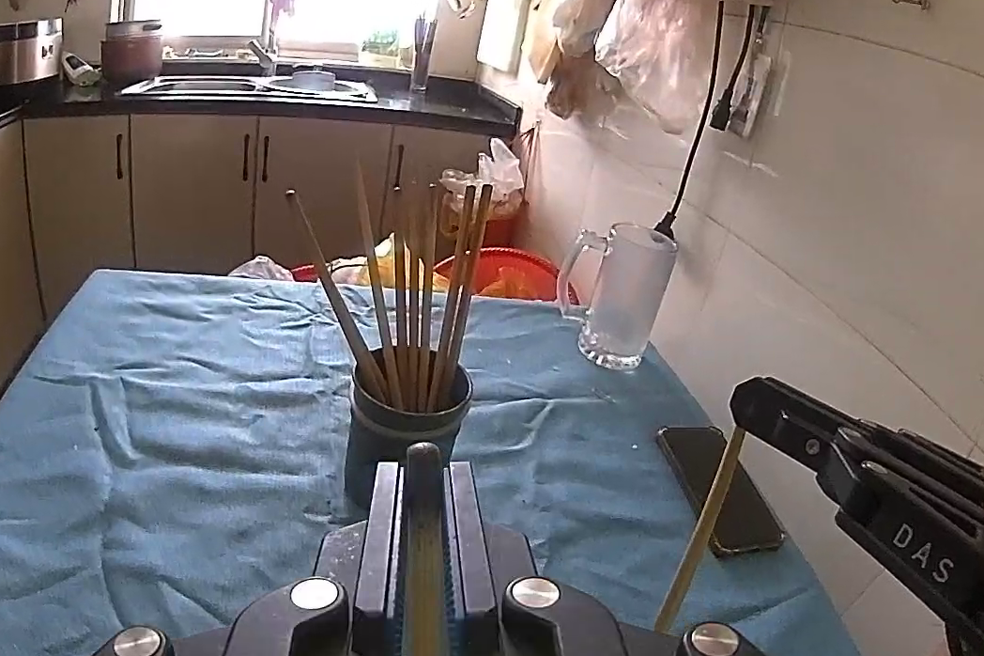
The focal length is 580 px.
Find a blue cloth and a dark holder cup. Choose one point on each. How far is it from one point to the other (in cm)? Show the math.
Blue cloth: at (155, 474), depth ≈ 39.7 cm
Dark holder cup: at (384, 431), depth ≈ 36.6 cm
Difference in the image plane ≈ 18.5 cm
Depth difference = 39.7 - 36.6 = 3.1 cm
Straight-line distance = sqrt(difference in the image plane^2 + depth difference^2) = sqrt(18.5^2 + 3.1^2) = 18.8 cm
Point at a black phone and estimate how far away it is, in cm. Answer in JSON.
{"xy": [745, 524], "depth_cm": 43.3}
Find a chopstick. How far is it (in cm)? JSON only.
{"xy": [369, 367], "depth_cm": 39.3}
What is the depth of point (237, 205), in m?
1.557
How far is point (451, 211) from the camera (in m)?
1.453
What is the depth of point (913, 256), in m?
0.415
